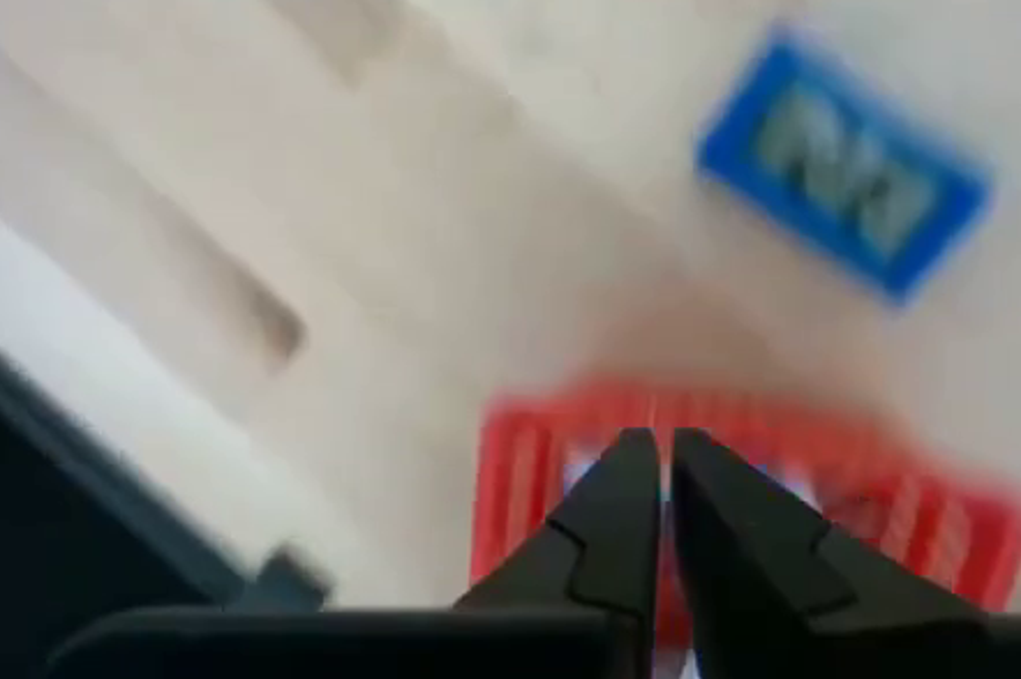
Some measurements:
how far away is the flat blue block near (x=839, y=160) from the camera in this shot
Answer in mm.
175
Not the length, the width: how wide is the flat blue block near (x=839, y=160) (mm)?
35
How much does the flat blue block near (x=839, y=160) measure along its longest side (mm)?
62
